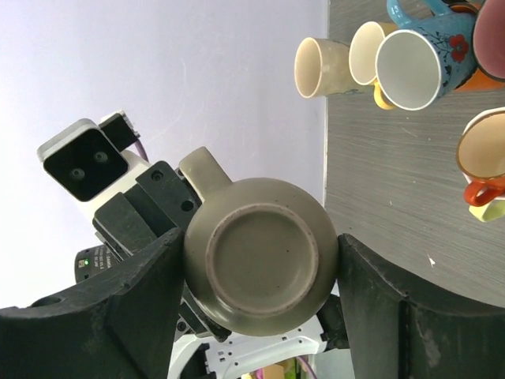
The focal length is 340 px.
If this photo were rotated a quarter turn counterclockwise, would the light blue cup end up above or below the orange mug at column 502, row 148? below
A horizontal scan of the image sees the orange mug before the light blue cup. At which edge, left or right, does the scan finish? left
